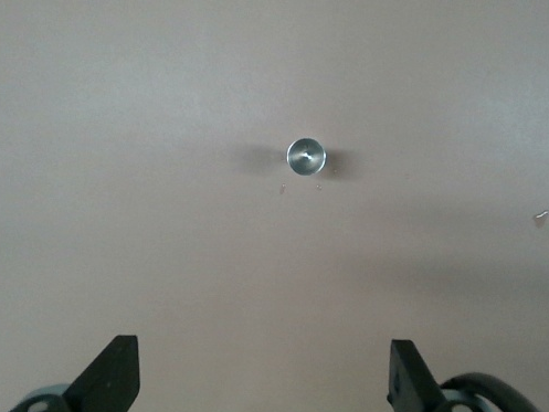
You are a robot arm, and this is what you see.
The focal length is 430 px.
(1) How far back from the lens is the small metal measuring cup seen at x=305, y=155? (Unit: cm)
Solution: Its depth is about 64.8 centimetres.
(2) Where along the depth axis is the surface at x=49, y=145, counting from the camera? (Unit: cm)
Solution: 68.3 centimetres, roughly.
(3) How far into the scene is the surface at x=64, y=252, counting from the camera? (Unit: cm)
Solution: Approximately 70.6 centimetres.
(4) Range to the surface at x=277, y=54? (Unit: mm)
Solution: Roughly 633 millimetres.
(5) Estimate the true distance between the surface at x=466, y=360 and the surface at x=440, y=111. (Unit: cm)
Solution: About 39.7 centimetres.
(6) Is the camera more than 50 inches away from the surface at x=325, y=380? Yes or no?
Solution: no
